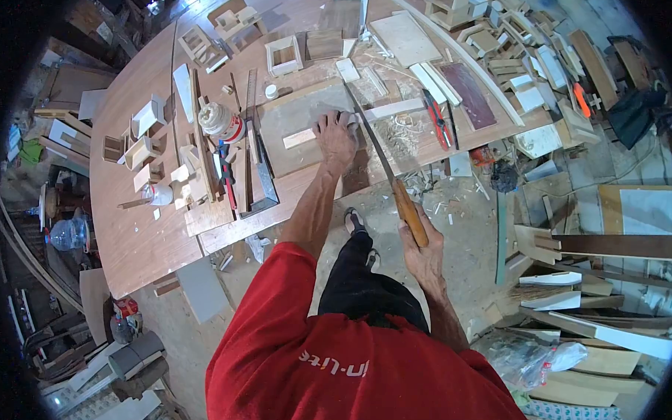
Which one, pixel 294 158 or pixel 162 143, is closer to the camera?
pixel 294 158

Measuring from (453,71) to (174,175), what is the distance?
0.886 m

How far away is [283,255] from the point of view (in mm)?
318

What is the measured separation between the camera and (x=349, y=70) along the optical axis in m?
0.537

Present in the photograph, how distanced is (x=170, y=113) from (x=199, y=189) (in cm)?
37.0

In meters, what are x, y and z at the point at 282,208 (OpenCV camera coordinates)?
(-0.135, -0.004, 0.570)

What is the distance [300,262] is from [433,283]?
0.225m

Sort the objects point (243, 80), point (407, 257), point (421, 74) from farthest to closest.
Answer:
1. point (243, 80)
2. point (421, 74)
3. point (407, 257)

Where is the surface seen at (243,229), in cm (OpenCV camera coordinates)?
(-24.4, 4.9, 56.2)

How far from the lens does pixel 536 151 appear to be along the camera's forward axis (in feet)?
1.610

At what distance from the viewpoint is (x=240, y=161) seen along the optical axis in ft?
1.820

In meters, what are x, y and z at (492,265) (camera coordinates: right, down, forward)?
(1.046, 0.364, 1.235)

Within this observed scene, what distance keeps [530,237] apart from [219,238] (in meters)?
1.590

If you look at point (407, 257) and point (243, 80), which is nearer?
point (407, 257)

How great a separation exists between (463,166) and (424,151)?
2.746 ft

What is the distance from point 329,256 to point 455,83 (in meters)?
1.092

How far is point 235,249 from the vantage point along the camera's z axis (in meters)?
1.347

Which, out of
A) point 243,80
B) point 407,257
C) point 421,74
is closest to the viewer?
point 407,257

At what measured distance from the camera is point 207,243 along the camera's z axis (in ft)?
1.890

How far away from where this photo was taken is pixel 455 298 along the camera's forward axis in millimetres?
1248

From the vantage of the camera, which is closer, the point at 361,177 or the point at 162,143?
the point at 361,177

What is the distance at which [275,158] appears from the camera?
54.5cm

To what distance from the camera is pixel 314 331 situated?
267mm
